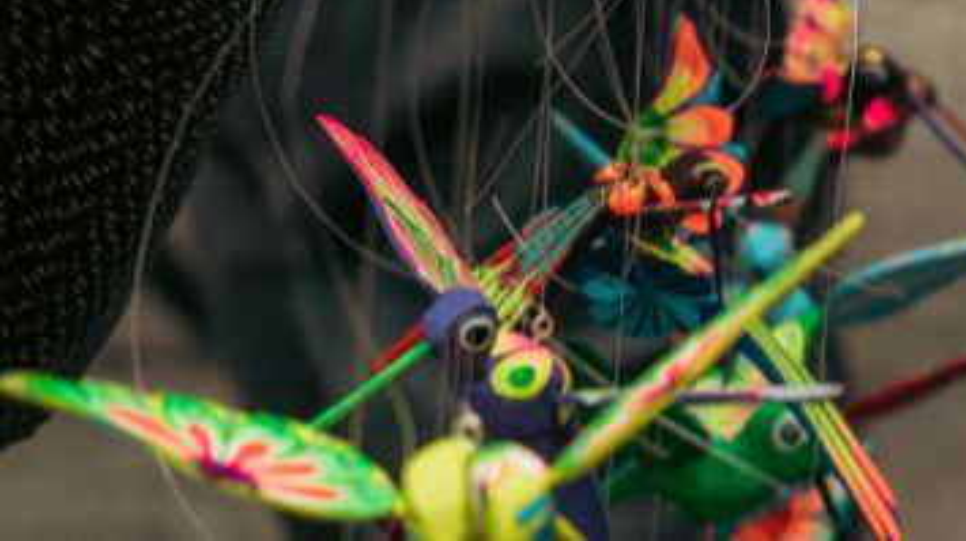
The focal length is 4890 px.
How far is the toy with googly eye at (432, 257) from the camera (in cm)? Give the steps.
Edge pixels: (329, 115), (329, 430)
Physical span ≈ 6.5 cm
Span in pixels = 430 − 115 = 315 px
Distance = focal length × physical span ÷ span in pixels = 4890 × 6.5 ÷ 315 = 100.9 cm
